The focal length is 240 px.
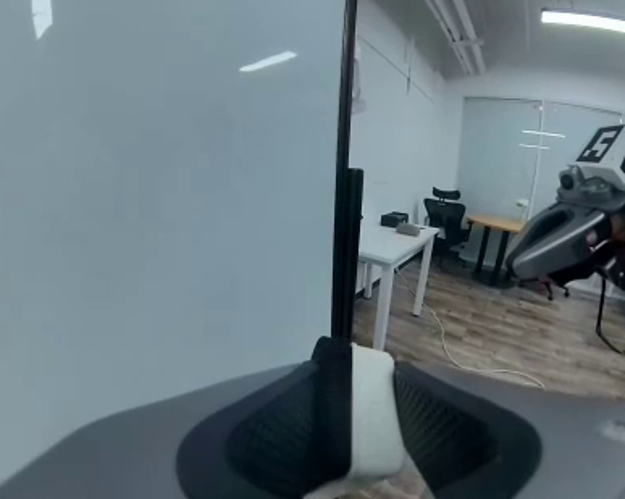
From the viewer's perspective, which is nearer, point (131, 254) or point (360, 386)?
point (360, 386)

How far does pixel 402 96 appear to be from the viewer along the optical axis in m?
1.99

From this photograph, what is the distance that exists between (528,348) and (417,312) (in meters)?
0.98

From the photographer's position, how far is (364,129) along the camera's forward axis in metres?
1.71

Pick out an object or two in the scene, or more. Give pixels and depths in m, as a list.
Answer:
- eraser (373, 415): 0.096 m

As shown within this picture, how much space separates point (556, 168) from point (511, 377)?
2537 millimetres

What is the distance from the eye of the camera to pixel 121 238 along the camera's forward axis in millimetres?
130

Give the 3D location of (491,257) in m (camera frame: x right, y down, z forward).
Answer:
(2.259, 0.113, 2.597)

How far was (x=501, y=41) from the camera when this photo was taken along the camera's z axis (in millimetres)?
1989

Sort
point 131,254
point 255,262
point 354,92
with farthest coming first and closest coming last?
point 354,92 → point 255,262 → point 131,254

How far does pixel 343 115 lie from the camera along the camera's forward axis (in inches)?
9.76

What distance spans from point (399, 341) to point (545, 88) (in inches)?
136.80

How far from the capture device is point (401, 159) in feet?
7.24

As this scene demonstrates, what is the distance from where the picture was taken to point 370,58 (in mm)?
1567

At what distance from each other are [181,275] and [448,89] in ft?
12.57

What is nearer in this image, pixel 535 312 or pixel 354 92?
pixel 354 92

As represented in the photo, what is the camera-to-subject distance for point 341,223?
291 mm

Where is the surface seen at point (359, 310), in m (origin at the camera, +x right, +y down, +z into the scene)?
(0.392, 0.527, 2.016)
